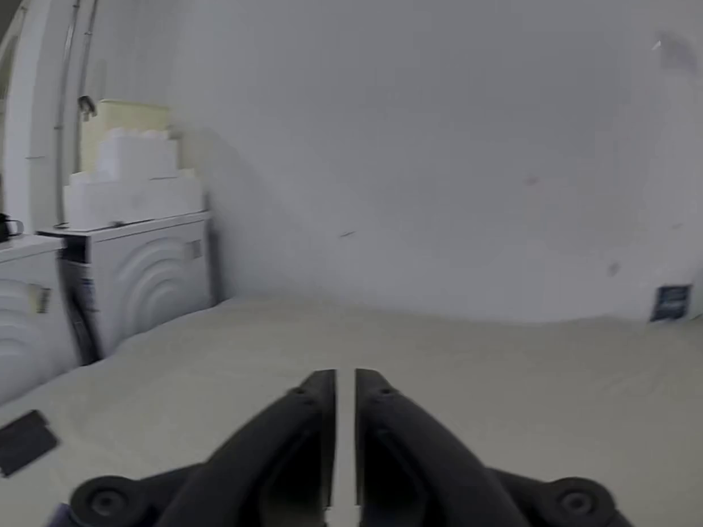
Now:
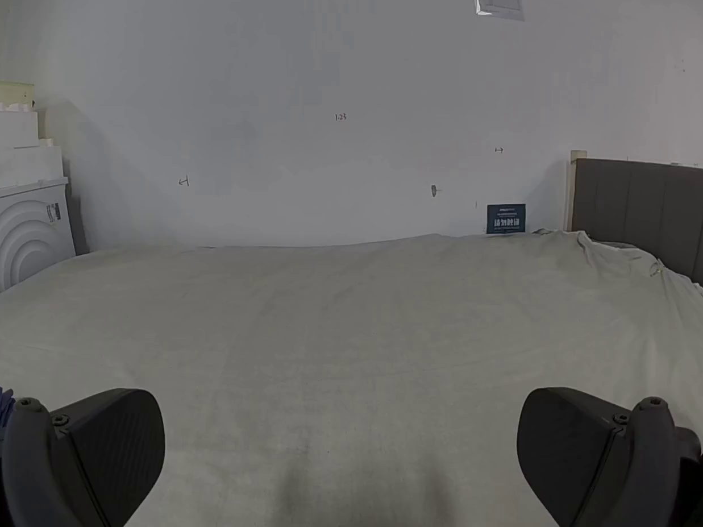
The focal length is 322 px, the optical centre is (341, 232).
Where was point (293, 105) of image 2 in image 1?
[478, 164]
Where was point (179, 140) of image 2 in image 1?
[344, 189]
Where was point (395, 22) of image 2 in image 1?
[583, 76]
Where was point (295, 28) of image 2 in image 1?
[478, 75]
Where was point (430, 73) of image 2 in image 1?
[618, 137]
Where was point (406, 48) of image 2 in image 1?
[595, 107]
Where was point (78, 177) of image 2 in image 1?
[220, 211]
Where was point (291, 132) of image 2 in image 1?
[474, 194]
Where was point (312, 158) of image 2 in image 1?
[495, 225]
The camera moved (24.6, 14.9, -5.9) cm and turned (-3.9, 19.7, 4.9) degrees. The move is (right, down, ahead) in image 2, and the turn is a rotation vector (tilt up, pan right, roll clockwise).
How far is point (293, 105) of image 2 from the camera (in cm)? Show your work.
Match in image 1: (478, 164)
Lens distortion: too large to triangulate
Depth ≈ 110.8 cm
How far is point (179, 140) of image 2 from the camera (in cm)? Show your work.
Match in image 1: (344, 189)
Lens distortion: too large to triangulate
Depth ≈ 114.4 cm
